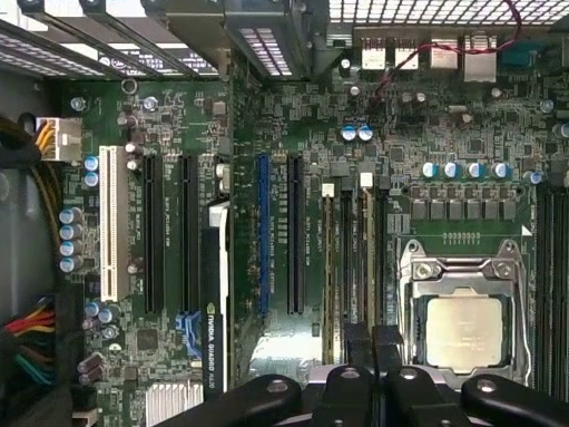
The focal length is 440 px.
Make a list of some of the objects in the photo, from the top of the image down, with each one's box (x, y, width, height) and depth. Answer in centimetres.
white power connector: [36, 117, 46, 46], 23.3 cm
multicolored cable bundle: [4, 301, 51, 85], 22.1 cm

